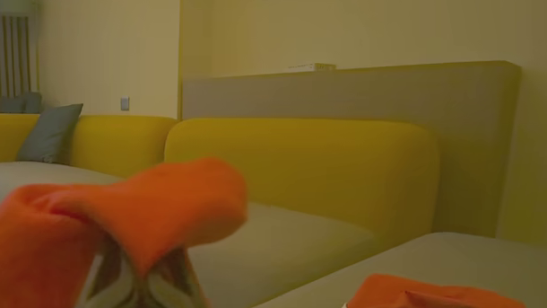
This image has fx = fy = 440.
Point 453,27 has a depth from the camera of 2.039 m.
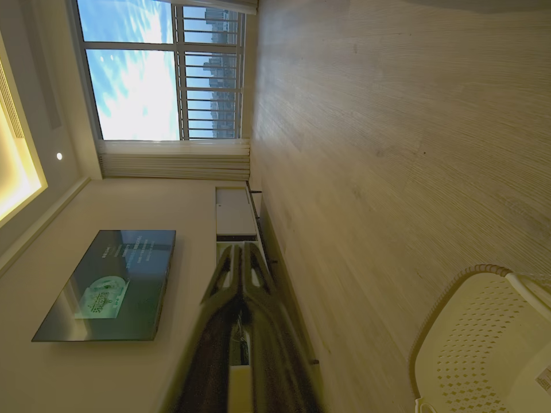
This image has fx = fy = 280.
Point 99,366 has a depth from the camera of 1.534 m.
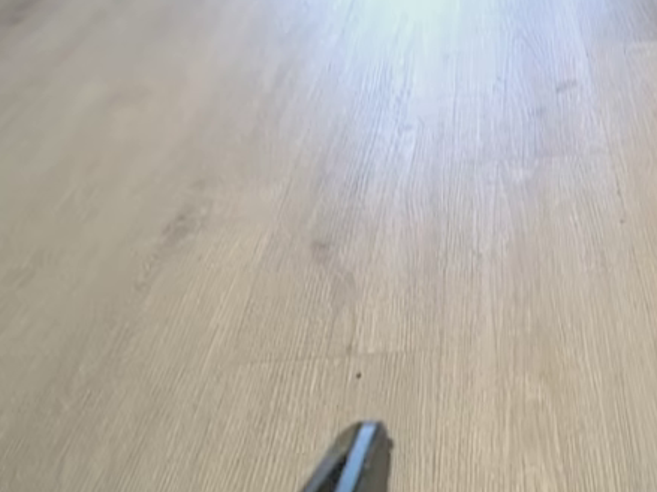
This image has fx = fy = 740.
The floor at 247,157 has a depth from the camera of 0.983 m.
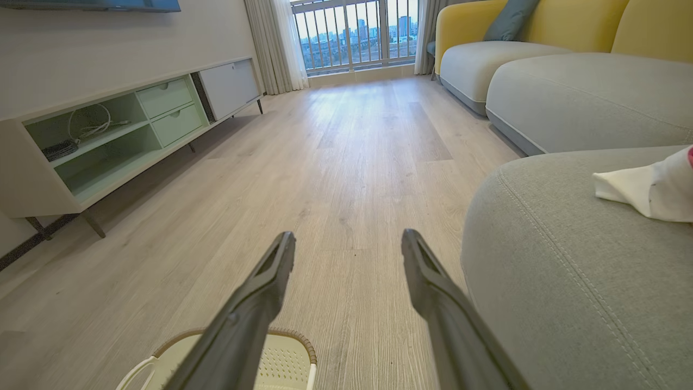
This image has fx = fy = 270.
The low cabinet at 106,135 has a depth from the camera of 1.169 m.
